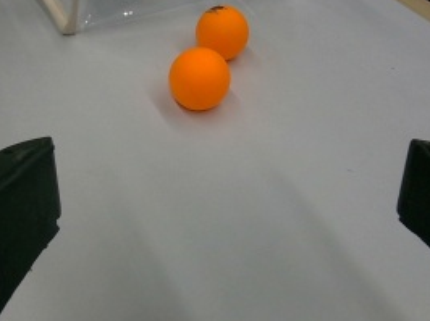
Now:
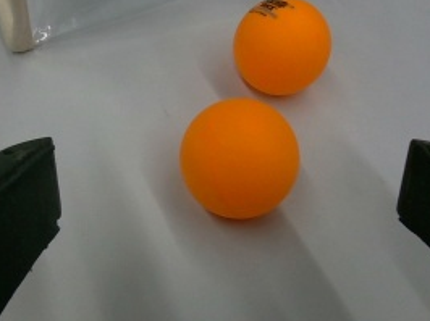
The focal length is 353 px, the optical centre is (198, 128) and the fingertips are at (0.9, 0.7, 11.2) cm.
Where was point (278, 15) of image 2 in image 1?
[219, 13]
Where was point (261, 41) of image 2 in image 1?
[210, 25]
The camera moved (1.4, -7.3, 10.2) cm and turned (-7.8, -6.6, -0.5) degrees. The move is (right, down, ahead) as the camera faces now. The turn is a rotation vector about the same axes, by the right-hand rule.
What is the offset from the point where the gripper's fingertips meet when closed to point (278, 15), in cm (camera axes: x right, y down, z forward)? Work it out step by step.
Same point in image 1: (219, 13)
Lens distortion: small
Without the rotation = (219, 13) rotated by (7.8, 6.6, 0.5) degrees = (264, -45)
Parallax in y = -45 - 15 = -60 px
Pixels from centre = -45 - 128 = -173 px
Depth = (focal length * move down - pixels from centre * move ahead) / parallax = (353 * (-7.3) - (-173) * 10.2) / (-60) = (-2576.9 - (-1764.6)) / (-60) = -812.3 / (-60) = 13.5 cm
Right of the camera = (x - centre x) * depth / focal length = (278 - 198) * 13.5 / 353 = 3.1 cm
Down from the camera = (y - centre y) * depth / focal length = (15 - 128) * 13.5 / 353 = -4.3 cm
From the fingertips = (right, down, depth) - fingertips = (3.1, -4.3, 13.5) - (0.9, 0.7, 11.2) = (2.2, -5.0, 2.3) cm
If I closed now, would that point be between the fingertips? no
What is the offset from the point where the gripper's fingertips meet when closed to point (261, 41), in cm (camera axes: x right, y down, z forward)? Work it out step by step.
Same point in image 1: (210, 25)
Lens distortion: small
Without the rotation = (210, 25) rotated by (7.8, 6.6, 0.5) degrees = (254, -31)
Parallax in y = -31 - 41 = -72 px
Pixels from centre = -31 - 128 = -159 px
Depth = (focal length * move down - pixels from centre * move ahead) / parallax = (353 * (-7.3) - (-159) * 10.2) / (-72) = (-2576.9 - (-1621.8)) / (-72) = -955.1 / (-72) = 13.3 cm
Right of the camera = (x - centre x) * depth / focal length = (261 - 198) * 13.3 / 353 = 2.4 cm
Down from the camera = (y - centre y) * depth / focal length = (41 - 128) * 13.3 / 353 = -3.3 cm
From the fingertips = (right, down, depth) - fingertips = (2.4, -3.3, 13.3) - (0.9, 0.7, 11.2) = (1.5, -4.0, 2.1) cm
If I closed now, would that point be between the fingertips? no
